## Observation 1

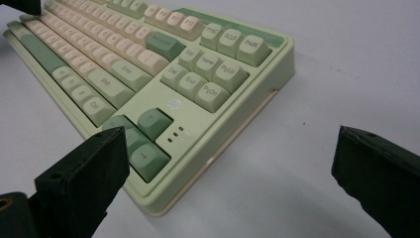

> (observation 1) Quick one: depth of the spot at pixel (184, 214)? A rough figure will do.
~5 inches.
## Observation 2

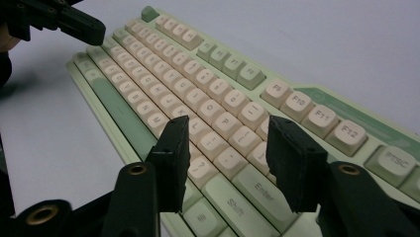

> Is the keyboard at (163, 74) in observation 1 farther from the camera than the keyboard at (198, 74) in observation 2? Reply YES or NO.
NO.
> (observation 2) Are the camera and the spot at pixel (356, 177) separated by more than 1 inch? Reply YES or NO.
YES.
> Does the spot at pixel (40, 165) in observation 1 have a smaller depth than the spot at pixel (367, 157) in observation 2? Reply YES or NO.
NO.
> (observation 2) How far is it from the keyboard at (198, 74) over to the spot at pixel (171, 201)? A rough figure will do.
~5 inches.
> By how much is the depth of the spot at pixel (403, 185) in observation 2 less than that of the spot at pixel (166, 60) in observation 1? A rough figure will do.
2 inches.
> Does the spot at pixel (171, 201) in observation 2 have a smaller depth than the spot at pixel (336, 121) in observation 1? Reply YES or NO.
YES.
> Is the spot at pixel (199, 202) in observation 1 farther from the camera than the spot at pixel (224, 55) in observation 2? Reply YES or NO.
NO.
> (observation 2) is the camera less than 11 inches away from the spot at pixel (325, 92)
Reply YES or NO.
YES.
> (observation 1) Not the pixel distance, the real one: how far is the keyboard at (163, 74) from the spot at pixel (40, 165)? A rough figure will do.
~5 inches.
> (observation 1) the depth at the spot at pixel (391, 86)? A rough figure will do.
~6 inches.
